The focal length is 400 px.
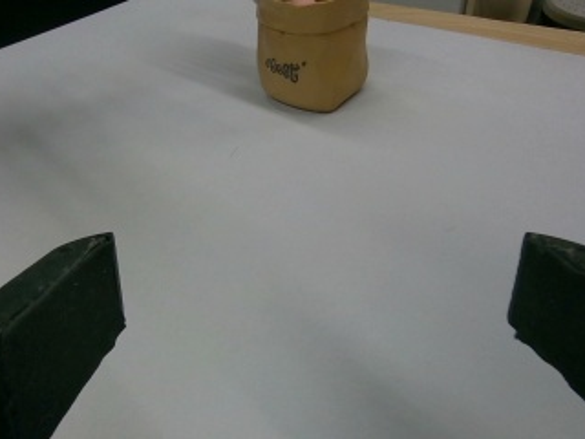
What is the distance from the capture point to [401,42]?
36.9 centimetres

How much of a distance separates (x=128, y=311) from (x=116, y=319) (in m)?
0.11

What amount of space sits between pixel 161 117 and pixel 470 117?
232 millimetres

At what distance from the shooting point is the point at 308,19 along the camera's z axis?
0.25 meters

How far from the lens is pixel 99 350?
7.9cm

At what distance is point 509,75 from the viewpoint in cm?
30.4

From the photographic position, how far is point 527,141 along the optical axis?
245 mm

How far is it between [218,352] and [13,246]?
154 millimetres

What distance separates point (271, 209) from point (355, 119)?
10.4cm

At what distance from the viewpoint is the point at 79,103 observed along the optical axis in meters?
0.36

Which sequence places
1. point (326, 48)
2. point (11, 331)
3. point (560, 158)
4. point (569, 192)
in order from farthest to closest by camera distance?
point (326, 48) → point (560, 158) → point (569, 192) → point (11, 331)

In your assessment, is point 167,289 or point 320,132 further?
point 320,132

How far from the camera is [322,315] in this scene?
17.6 centimetres

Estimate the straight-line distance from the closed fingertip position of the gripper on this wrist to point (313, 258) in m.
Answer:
0.09

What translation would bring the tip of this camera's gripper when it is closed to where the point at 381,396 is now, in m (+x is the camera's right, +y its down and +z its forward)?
(0.028, 0.060, 0.037)

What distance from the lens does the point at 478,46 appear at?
1.133 feet

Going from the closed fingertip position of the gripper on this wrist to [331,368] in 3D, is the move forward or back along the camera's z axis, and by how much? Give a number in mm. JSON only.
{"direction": "forward", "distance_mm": 46}

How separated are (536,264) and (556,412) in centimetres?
9.0

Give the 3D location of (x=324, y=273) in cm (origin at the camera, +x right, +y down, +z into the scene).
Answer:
(1.5, 2.6, 19.2)

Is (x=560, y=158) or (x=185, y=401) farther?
(x=560, y=158)

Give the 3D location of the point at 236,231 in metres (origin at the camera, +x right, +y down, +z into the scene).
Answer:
(-0.031, 0.007, 0.219)

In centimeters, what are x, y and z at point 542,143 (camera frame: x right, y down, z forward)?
(15.0, -4.6, 24.2)

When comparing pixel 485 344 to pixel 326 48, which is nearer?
pixel 485 344

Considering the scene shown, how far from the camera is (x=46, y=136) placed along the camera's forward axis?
1.053 feet

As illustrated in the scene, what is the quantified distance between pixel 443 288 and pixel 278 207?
0.10m

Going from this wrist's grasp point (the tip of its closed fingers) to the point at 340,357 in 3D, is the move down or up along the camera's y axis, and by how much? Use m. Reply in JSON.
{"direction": "down", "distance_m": 0.049}

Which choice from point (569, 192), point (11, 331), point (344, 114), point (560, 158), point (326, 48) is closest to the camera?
point (11, 331)
